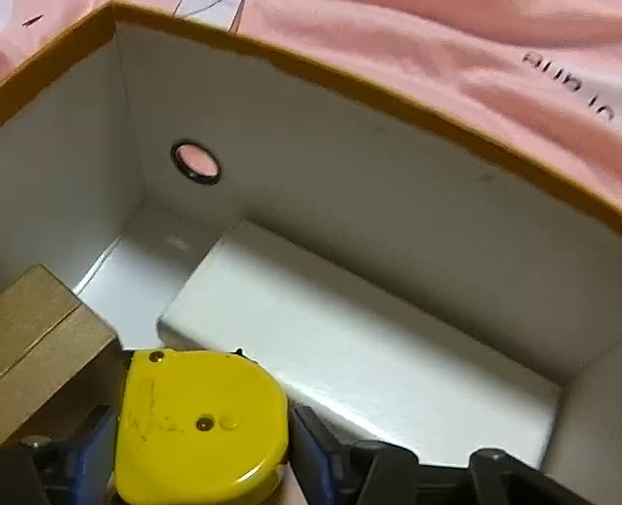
Prompt: Roughly how much farther back than the yellow tape measure at (200, 432) is the surface at (32, 373)? Answer in inches.
Response: about 0.9 inches

Prompt: depth of the orange-rimmed cardboard box at (360, 88)
Answer in inches.
Response: about 6.0 inches

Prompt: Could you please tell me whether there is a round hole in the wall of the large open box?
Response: Yes, there is a round hole with a dark rim in the wall of the box.

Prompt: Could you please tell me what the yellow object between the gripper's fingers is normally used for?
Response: Measuring lengths

Prompt: the depth at the surface at (442, 55)? Answer in inches.
Response: about 13.2 inches

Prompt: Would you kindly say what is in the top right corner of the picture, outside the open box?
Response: Pink fabric with dark lettering

